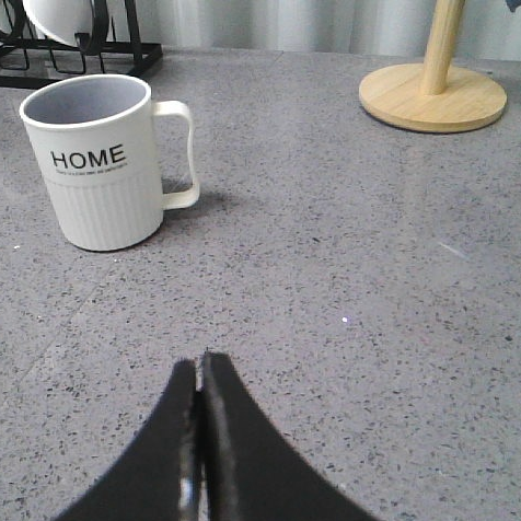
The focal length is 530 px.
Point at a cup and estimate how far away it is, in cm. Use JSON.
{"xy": [90, 130], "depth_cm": 29.4}
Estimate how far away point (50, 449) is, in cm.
24.8
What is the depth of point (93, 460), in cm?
24.1
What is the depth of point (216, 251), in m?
0.354
